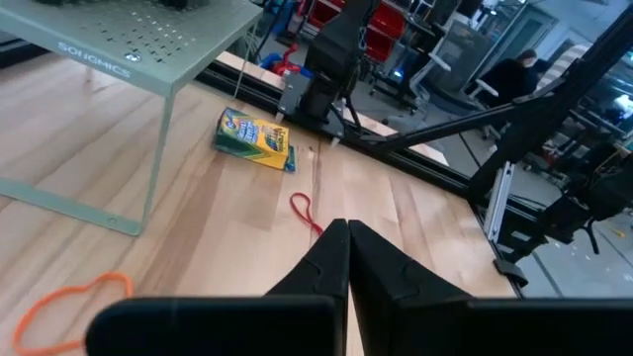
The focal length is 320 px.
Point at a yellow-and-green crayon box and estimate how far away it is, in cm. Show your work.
Pixel: (251, 138)
Edges: (217, 126), (290, 150)
Size in the image = √((290 − 217)² + (150 − 126)²) = 77 px
Physical size ≈ 10.1 cm
Depth = focal length × physical size / size in the image = 320 × 10.1 / 77 = 42.0 cm
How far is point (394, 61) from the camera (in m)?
3.656
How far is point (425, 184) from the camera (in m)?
0.620
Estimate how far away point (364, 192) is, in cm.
50.1
